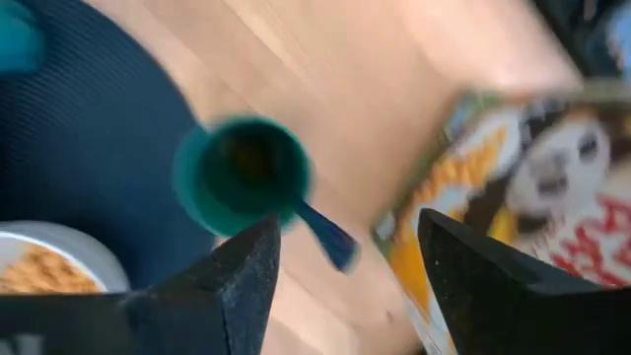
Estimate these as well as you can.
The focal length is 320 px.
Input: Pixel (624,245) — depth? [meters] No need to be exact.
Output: I'd say 0.13 meters.
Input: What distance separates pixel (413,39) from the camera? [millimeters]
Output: Maybe 285 millimeters.
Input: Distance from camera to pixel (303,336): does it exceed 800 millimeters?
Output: No
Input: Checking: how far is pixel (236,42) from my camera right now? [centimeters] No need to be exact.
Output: Depth: 27 centimeters.
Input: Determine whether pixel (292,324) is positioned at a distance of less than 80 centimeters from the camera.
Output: Yes
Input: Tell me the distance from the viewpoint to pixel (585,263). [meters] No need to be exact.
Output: Its depth is about 0.14 meters.
